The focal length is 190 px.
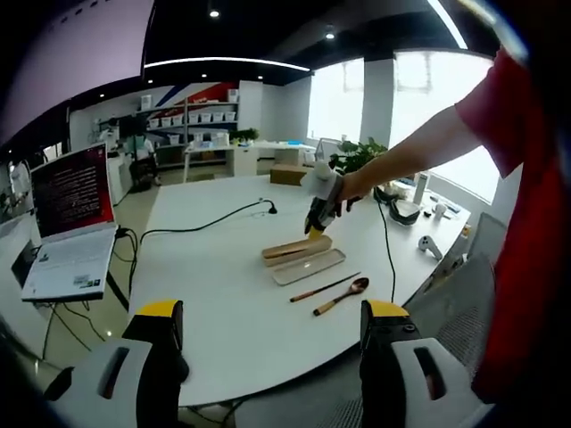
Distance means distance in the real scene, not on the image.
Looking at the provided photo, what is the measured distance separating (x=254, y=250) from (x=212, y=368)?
0.37m

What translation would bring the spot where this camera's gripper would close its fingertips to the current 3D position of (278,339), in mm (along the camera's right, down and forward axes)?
(0, 189, 189)

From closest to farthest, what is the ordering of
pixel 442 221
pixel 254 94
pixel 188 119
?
1. pixel 442 221
2. pixel 188 119
3. pixel 254 94

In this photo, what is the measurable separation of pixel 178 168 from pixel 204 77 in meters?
3.17

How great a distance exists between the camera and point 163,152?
15.784ft

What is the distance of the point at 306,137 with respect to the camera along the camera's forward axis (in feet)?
15.82

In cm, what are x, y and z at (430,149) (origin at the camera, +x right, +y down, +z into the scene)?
(27.8, -12.4, 24.9)

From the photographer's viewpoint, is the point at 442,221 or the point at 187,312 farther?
the point at 442,221

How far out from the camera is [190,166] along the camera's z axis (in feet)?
15.72

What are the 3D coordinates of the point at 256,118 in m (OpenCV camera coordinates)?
(-0.774, -3.241, 5.600)

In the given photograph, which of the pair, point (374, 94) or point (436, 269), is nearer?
point (436, 269)

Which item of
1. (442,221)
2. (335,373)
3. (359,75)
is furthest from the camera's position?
(359,75)

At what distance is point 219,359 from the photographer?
25.8 cm

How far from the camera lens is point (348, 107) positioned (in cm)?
331.2

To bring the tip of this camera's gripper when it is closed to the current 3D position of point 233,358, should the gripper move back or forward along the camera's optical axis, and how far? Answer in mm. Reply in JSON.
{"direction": "forward", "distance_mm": 141}

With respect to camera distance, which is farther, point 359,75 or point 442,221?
point 359,75

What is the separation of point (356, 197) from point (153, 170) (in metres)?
4.69

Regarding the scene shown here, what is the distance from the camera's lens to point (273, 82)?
526.2 centimetres

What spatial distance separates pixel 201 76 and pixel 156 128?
2.22 metres

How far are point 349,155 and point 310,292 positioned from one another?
0.99 meters

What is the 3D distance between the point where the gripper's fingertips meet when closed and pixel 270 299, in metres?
0.32

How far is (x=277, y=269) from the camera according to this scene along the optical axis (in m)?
0.50

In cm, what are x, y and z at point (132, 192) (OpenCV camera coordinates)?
(-331.3, -54.9, 327.3)

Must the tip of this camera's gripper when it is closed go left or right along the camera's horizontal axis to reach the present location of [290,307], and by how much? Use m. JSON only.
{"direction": "right", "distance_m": 0.026}

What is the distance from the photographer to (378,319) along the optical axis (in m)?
0.08

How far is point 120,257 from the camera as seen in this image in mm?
1556

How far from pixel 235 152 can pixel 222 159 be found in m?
2.31
